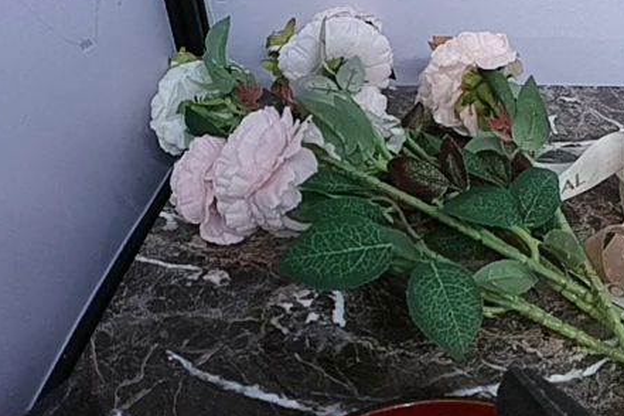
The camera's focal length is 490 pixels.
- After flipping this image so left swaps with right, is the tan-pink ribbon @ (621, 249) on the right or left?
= left
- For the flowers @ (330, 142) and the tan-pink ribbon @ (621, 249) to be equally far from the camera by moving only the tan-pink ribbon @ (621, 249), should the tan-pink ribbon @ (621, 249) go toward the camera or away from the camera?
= away from the camera
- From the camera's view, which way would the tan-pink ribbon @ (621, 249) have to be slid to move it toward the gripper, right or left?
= left
